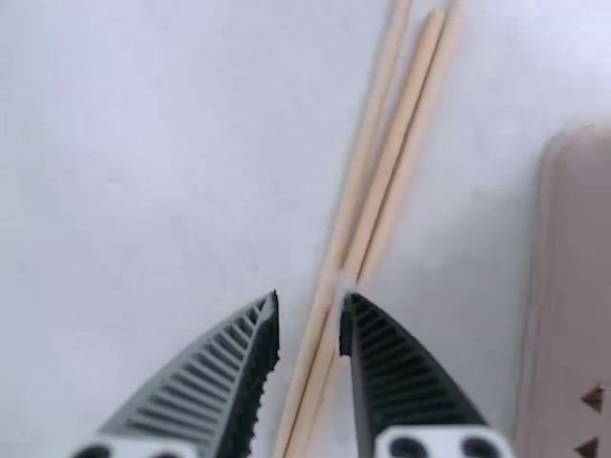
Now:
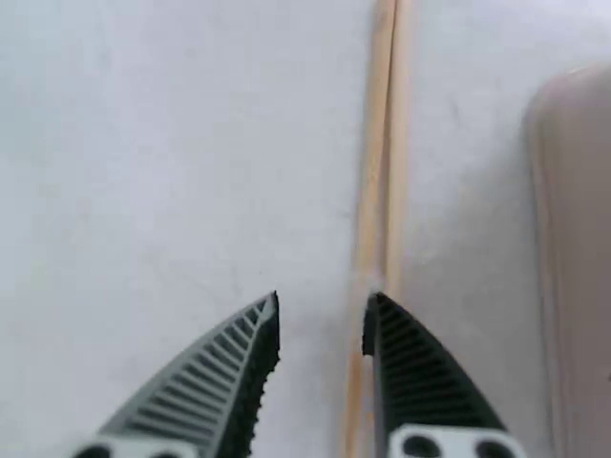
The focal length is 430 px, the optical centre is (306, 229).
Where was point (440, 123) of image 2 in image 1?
[465, 142]
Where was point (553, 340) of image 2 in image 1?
[528, 360]
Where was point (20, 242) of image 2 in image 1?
[34, 176]
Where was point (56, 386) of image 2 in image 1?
[43, 326]
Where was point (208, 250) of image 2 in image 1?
[223, 219]
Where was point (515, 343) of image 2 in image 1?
[494, 357]
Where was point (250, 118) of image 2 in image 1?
[289, 101]
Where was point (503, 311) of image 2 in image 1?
[489, 326]
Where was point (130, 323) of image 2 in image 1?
[131, 276]
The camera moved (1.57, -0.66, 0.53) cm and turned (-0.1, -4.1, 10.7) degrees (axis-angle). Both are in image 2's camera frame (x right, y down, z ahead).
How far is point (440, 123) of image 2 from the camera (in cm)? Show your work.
Same point in image 1: (465, 142)
Lens distortion: small
Corrected for the turn = (465, 142) rotated by (0.1, 4.1, -10.7) degrees = (481, 107)
Parallax in x = 481 - 440 = 41 px
Pixels from centre = 481 - 306 = 175 px
Depth = (focal length * move right - pixels from centre * move ahead) / parallax = (430 * 1.57 - 175 * 0.53) / 41 = (675.1 - 92.75) / 41 = 582.35 / 41 = 14.2 cm
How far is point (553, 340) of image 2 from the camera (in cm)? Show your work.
Same point in image 1: (528, 360)
Lens distortion: small
Corrected for the turn = (528, 360) rotated by (0.1, 4.1, -10.7) degrees = (590, 317)
Parallax in x = 590 - 553 = 37 px
Pixels from centre = 590 - 306 = 284 px
Depth = (focal length * move right - pixels from centre * move ahead) / parallax = (430 * 1.57 - 284 * 0.53) / 37 = (675.1 - 150.52) / 37 = 524.58 / 37 = 14.2 cm
